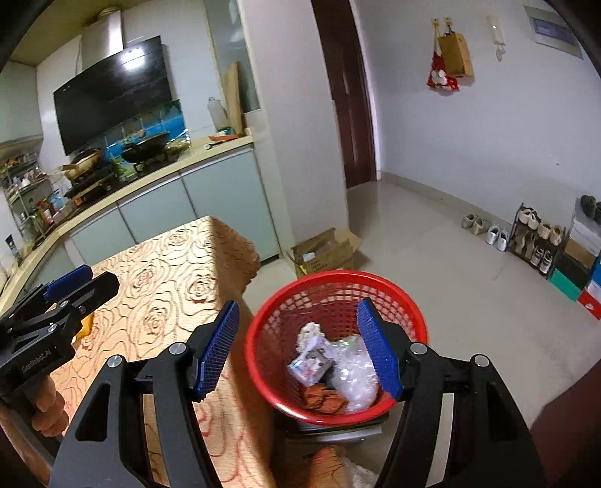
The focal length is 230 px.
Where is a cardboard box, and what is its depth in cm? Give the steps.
Location: (334, 248)
Edge pixels: (289, 256), (359, 245)
Span in the image = √((359 − 289)² + (256 − 245)²) = 71 px
True span ≈ 34.1 cm
Depth = focal length × true span ÷ span in the image = 230 × 34.1 ÷ 71 = 110.5 cm
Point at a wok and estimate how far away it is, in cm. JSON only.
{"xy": [136, 153], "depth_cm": 90.5}
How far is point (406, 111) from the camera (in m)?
1.578
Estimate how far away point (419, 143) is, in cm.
165.4
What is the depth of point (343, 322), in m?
0.353
